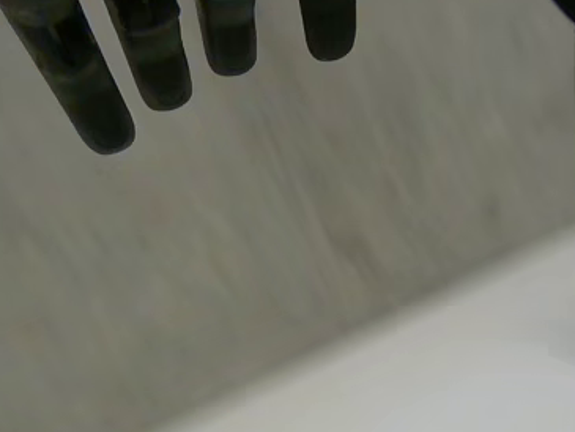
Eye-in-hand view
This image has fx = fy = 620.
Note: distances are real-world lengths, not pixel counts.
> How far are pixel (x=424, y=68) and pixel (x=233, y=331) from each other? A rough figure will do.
36 cm
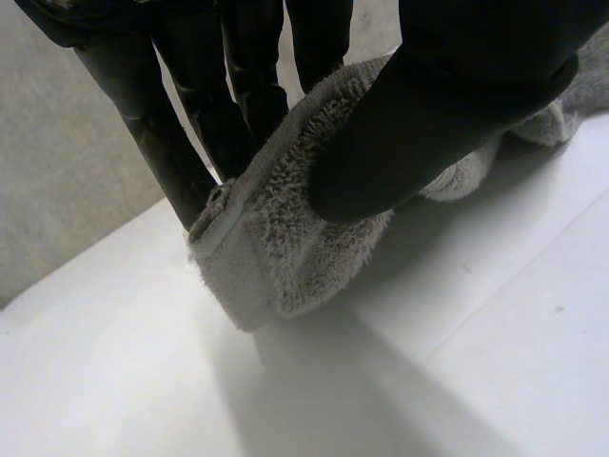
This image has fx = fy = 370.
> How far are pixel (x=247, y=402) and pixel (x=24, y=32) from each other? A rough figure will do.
56 cm
